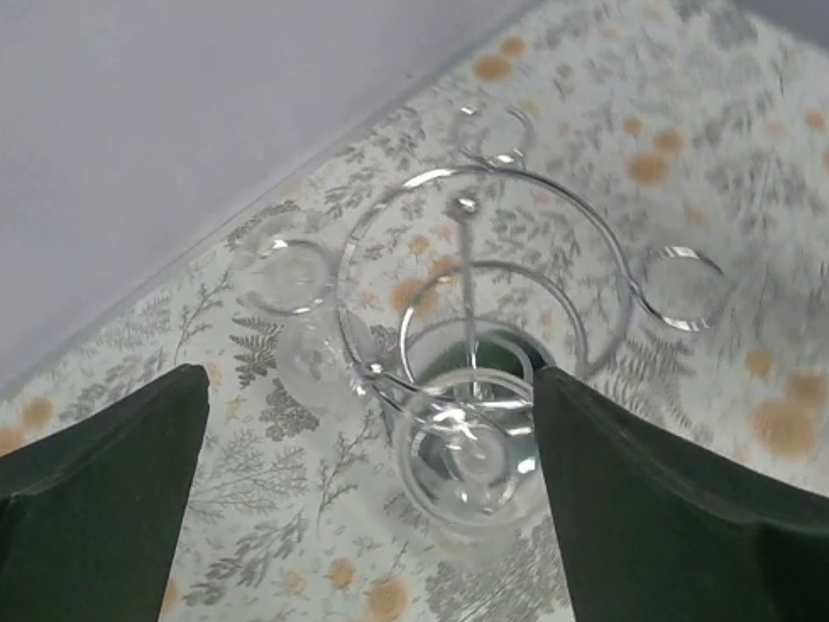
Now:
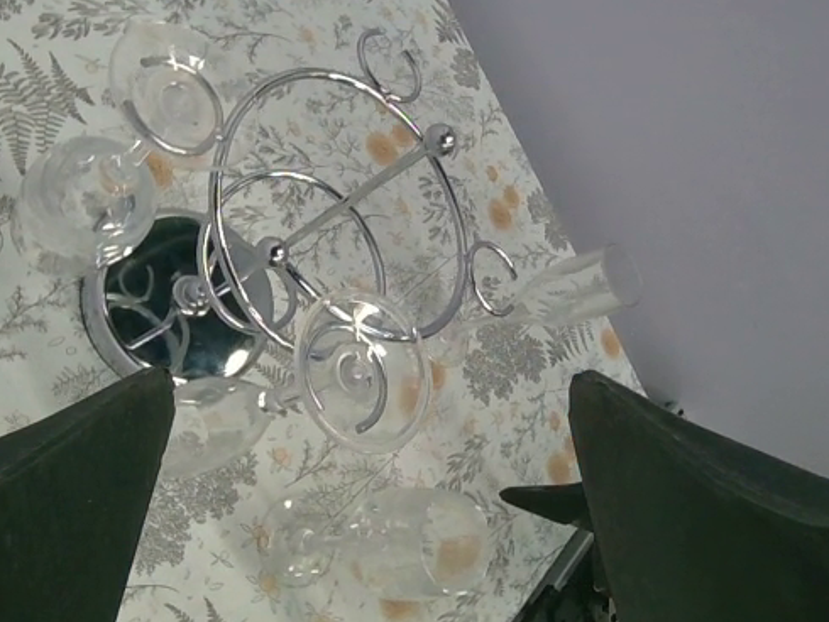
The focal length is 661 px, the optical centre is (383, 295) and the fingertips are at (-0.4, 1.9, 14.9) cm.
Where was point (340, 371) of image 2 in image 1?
[455, 459]
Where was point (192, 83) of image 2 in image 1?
[302, 251]
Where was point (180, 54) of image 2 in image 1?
[285, 235]
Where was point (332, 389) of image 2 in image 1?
[446, 480]
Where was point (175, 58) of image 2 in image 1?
[281, 240]
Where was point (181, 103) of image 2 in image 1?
[299, 271]
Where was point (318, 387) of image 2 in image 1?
[431, 483]
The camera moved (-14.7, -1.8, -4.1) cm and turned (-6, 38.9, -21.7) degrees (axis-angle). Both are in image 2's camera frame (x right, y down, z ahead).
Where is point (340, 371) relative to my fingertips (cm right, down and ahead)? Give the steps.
Match in image 1: (455, 459)
Lens distortion: small
Without the rotation = (455, 459) rotated by (6, -38.9, 21.7) degrees = (-97, 332)
Shift in x = -97 - 340 = -437 px
Pixels from centre = -97 - 383 = -480 px
Depth = (focal length × move right - pixels from centre × move ahead) / shift = (661 × (-14.7) - (-480) × (-4.1)) / (-437) = (-9716.7 - 1968) / (-437) = -11684.7 / (-437) = 26.7 cm
Right of the camera = (x - centre x) × depth / focal length = (340 - 383) × 26.7 / 661 = -1.7 cm
Down from the camera = (y - centre y) × depth / focal length = (371 - 295) × 26.7 / 661 = 3.1 cm
From the fingertips = (right, down, depth) - fingertips = (-1.7, 3.1, 26.7) - (-0.4, 1.9, 14.9) = (-1.3, 1.2, 11.8) cm
Between the fingers? no
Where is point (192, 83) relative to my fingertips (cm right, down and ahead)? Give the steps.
Match in image 1: (302, 251)
Lens distortion: small
Without the rotation = (302, 251) rotated by (6, -38.9, 21.7) degrees = (-235, -3)
Shift in x = -235 - 192 = -427 px
Pixels from centre = -235 - 383 = -618 px
Depth = (focal length × move right - pixels from centre × move ahead) / shift = (661 × (-14.7) - (-618) × (-4.1)) / (-427) = (-9716.7 - 2533.8) / (-427) = -12250.5 / (-427) = 28.7 cm
Right of the camera ≈ -8.4 cm
Down from the camera ≈ -9.3 cm
From the fingertips = (right, down, depth) - fingertips = (-8.4, -9.3, 28.7) - (-0.4, 1.9, 14.9) = (-8.0, -11.2, 13.8) cm
Between the fingers? no
